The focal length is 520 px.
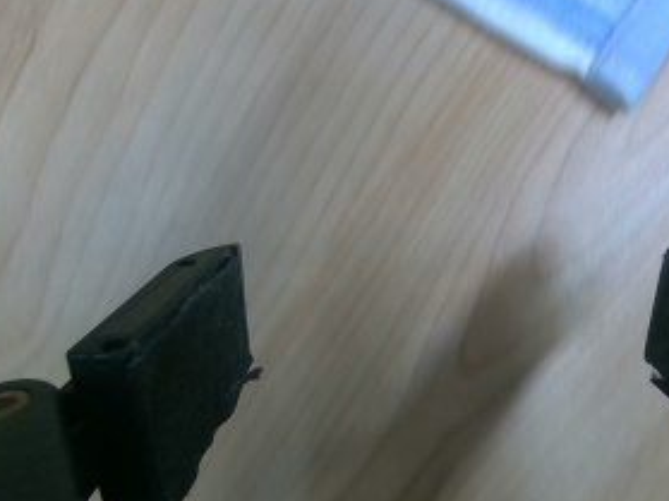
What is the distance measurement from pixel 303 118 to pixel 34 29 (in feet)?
0.229

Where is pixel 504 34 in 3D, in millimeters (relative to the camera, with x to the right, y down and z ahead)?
(42, -54, 125)

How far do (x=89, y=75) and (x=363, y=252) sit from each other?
0.081 m

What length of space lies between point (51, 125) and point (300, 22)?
6.7 centimetres

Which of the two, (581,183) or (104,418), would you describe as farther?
(581,183)

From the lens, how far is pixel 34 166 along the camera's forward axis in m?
0.140

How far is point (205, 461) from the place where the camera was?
0.447ft

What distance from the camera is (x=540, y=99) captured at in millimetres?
125

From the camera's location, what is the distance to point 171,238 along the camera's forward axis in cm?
13.7

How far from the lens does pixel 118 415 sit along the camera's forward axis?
0.223ft

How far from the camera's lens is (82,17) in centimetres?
13.8

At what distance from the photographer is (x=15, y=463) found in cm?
5.8

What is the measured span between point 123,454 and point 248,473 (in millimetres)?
73

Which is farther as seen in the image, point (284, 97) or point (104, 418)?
point (284, 97)

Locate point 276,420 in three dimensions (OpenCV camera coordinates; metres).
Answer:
(-0.014, 0.043, 0.135)

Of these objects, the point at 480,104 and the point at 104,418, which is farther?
the point at 480,104

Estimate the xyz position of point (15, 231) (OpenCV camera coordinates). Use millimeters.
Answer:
(-79, -5, 142)

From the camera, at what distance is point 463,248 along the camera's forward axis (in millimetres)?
128

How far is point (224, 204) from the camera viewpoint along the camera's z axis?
5.32 inches

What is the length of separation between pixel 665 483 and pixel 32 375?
0.165 m
